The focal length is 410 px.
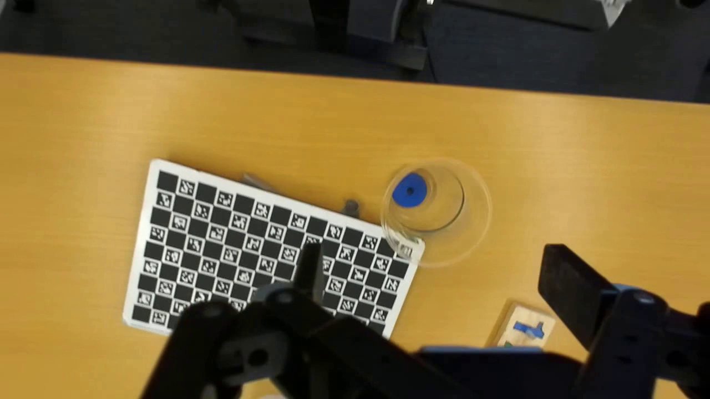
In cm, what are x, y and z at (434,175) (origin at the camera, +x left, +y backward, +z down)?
(-8.5, -44.0, -2.9)

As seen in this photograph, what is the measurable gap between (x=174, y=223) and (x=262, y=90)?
0.555ft

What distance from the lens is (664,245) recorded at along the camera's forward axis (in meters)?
0.466

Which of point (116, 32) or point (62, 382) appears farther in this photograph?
point (116, 32)

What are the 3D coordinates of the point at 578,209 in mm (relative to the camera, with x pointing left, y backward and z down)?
(-248, -454, 8)

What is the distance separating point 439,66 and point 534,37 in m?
0.332

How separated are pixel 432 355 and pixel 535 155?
0.394m

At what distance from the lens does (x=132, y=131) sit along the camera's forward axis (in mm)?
422

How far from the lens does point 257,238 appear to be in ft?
1.441

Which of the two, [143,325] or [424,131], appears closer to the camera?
[424,131]

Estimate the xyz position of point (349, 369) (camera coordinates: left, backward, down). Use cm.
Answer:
(0.1, -8.2, 3.4)

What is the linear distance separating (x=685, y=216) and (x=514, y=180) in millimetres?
201

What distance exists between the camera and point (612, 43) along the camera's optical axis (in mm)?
1368

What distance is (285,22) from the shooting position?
51.47 inches

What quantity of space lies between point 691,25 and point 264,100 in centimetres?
158.7

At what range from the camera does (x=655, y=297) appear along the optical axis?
0.378 feet

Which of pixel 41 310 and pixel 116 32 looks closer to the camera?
pixel 41 310

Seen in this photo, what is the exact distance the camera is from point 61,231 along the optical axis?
44.5 centimetres

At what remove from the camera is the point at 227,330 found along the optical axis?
0.100 m

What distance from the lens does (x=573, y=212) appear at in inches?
17.93

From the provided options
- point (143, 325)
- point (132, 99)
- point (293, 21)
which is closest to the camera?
point (132, 99)

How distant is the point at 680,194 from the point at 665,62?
123.7 centimetres

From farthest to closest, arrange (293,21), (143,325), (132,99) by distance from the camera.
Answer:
(293,21) > (143,325) > (132,99)
